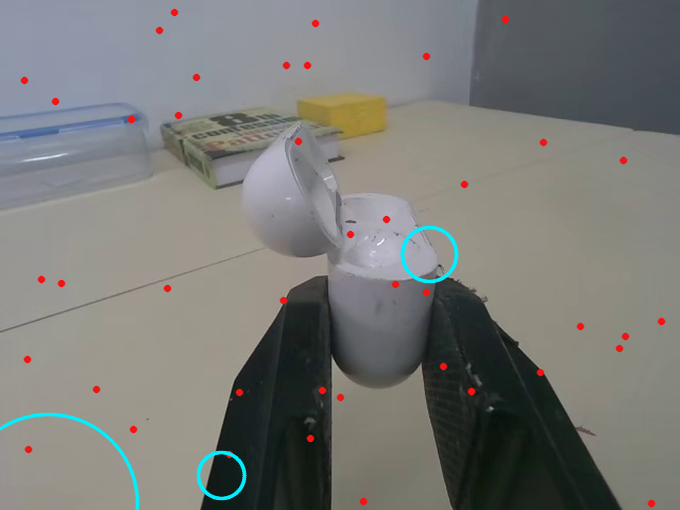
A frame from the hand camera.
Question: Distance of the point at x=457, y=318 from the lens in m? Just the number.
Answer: 0.072

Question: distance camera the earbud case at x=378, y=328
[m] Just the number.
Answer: 0.076

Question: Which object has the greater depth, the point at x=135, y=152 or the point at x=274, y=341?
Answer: point at x=135, y=152

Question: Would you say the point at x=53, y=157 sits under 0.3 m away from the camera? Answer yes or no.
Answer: No

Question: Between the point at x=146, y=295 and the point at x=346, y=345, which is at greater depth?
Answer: point at x=146, y=295

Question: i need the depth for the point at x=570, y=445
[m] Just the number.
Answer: 0.057

